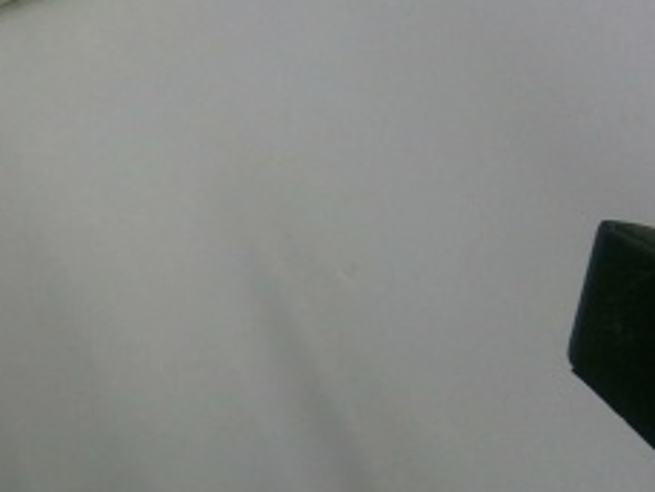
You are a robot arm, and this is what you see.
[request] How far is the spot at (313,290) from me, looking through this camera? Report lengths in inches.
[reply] 8.0
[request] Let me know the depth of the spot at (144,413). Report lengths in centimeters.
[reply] 18.2
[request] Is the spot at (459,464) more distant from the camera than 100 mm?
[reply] yes
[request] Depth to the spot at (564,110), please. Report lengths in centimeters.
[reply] 23.9
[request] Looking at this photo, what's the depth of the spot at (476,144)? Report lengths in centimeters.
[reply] 22.9
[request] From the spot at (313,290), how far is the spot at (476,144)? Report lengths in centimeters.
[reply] 7.9
